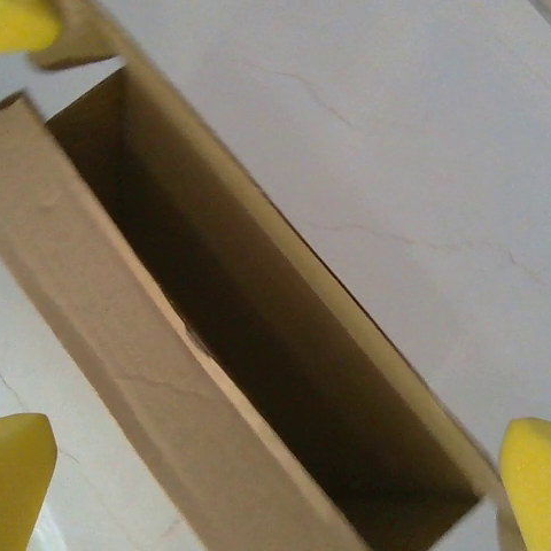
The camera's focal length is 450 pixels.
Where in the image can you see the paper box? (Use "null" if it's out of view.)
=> [101, 332]
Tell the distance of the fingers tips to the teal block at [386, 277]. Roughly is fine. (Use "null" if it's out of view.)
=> null
